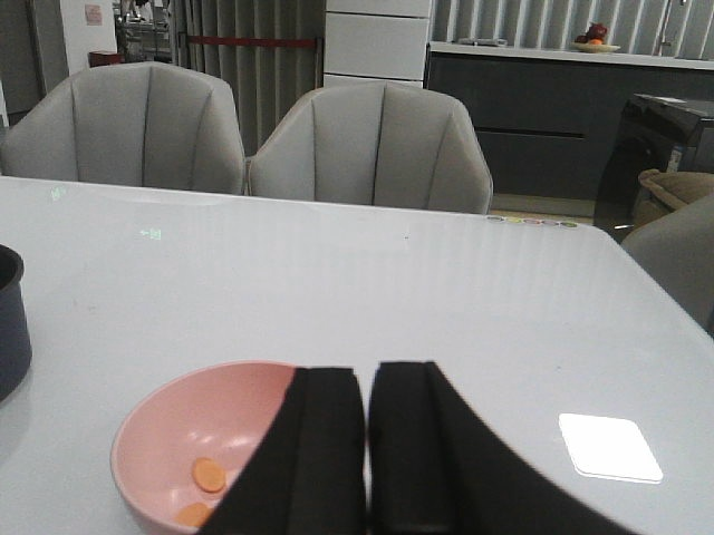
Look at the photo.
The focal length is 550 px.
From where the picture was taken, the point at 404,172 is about 1126 millimeters away.
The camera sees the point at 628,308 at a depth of 605 millimeters.
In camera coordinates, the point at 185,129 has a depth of 1150 millimeters.
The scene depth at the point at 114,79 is 1166 millimeters.
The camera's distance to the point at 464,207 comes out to 1029 millimeters.
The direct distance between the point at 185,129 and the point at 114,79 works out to 188 millimeters.
